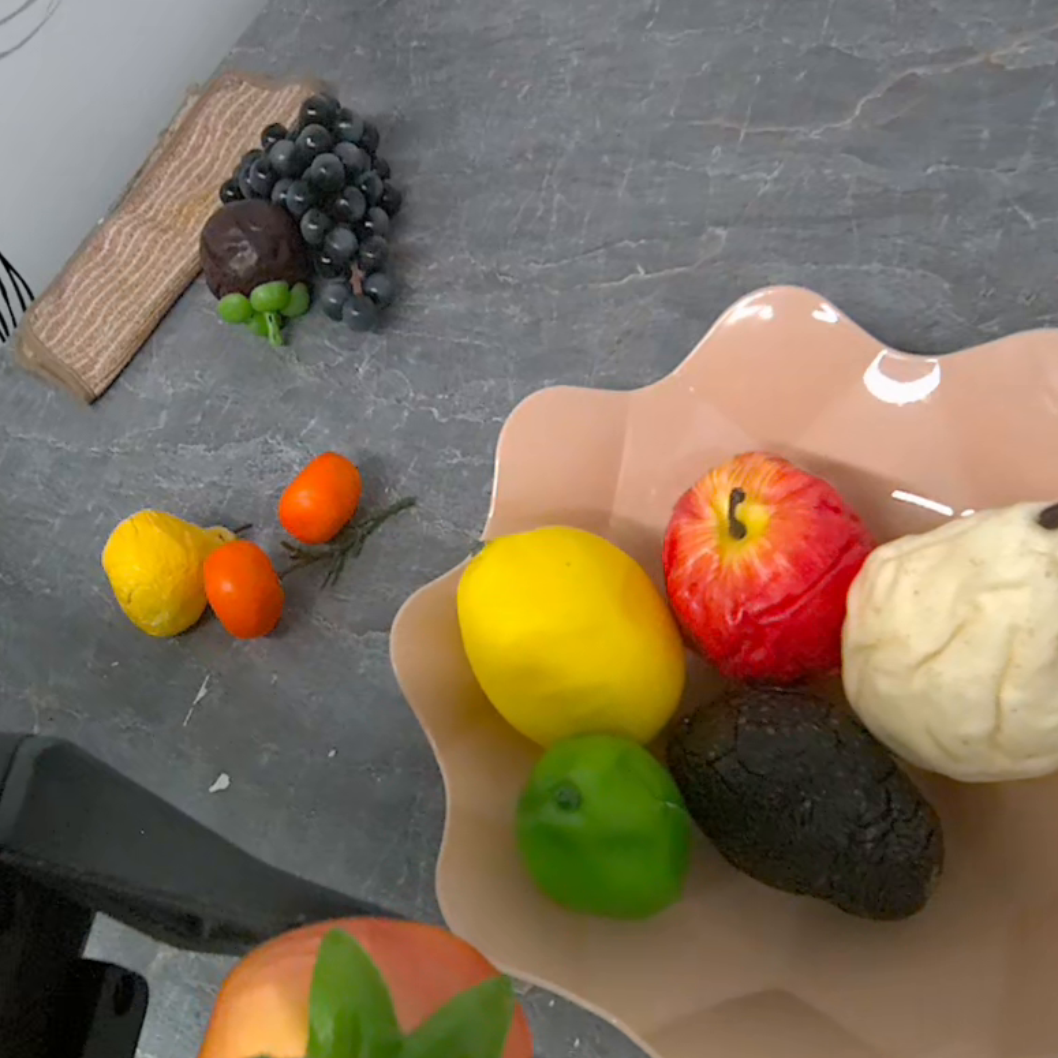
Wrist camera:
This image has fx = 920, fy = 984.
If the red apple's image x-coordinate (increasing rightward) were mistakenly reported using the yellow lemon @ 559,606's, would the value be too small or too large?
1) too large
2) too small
2)
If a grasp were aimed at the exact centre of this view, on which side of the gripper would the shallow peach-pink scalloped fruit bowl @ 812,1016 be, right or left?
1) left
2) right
2)
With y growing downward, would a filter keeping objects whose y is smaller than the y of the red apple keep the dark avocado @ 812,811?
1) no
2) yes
1)
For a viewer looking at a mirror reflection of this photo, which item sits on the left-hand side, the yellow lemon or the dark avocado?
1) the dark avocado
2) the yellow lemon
1)
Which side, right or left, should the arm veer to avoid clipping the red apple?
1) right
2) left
2)
